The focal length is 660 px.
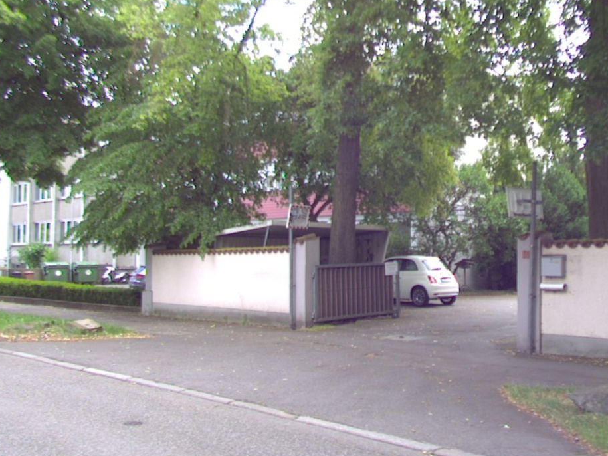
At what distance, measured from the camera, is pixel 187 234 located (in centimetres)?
1750

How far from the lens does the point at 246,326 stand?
15598mm

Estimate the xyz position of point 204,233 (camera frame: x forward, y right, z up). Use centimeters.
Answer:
(1714, -242, -15)

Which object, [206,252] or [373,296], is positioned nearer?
[373,296]

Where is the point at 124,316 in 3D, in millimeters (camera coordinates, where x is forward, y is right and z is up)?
(19373, -4882, -2421)

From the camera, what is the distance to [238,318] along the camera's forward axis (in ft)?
52.7

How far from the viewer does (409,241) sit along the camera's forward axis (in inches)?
996

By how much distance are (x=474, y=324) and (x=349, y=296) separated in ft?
9.50

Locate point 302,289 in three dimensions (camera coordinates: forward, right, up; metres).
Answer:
(14.33, 0.01, -1.28)

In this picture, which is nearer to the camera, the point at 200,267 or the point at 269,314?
the point at 269,314

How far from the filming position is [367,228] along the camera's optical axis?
18.2 m

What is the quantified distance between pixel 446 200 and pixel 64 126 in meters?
11.5

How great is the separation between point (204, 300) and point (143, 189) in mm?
3037

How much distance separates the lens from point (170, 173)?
1785cm

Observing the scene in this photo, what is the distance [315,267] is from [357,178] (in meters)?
2.45

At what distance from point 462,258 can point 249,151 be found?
44.9 feet

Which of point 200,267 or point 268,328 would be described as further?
point 200,267

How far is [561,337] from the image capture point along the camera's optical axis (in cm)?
975

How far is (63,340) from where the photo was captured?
556 inches

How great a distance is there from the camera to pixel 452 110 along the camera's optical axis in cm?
858

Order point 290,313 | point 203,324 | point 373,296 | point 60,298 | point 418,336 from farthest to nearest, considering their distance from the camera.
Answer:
point 60,298 → point 203,324 → point 373,296 → point 290,313 → point 418,336

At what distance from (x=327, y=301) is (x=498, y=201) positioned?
1263cm

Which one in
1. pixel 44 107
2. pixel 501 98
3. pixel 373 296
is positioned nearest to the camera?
pixel 501 98
